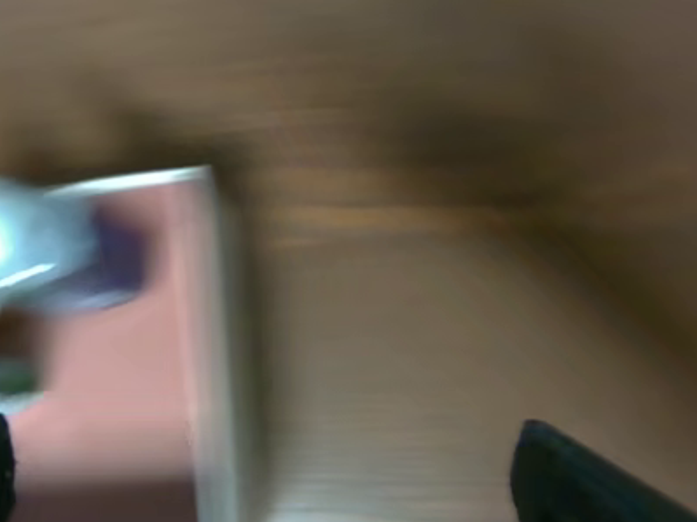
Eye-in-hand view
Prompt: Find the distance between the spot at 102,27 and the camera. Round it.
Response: 37 centimetres.

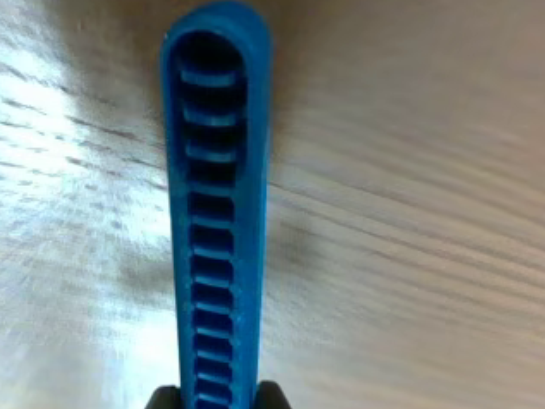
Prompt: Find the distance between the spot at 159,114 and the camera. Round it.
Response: 10 centimetres.

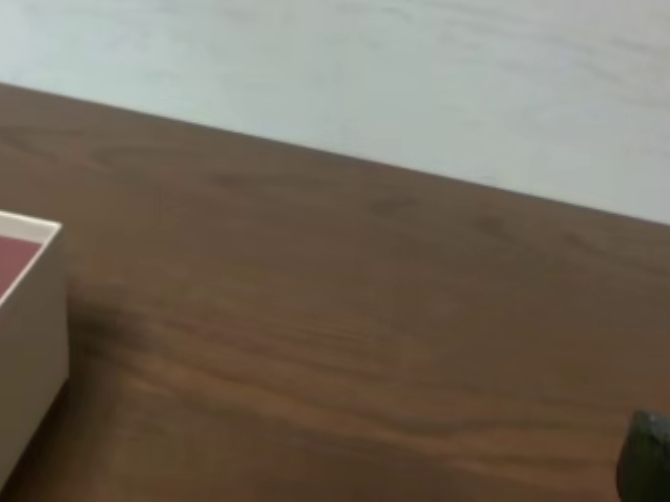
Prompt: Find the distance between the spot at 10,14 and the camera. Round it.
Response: 58 centimetres.

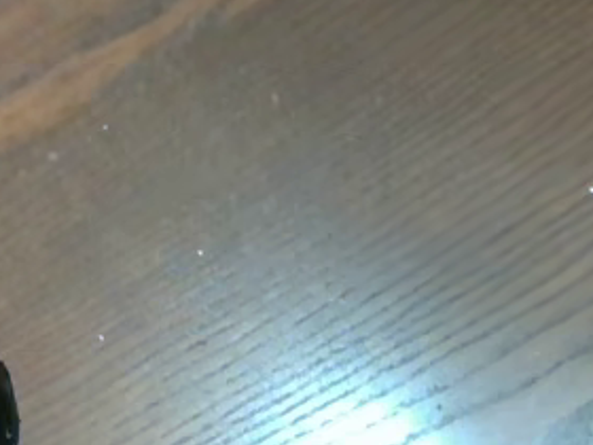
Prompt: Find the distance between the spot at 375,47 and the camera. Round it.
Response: 23 centimetres.

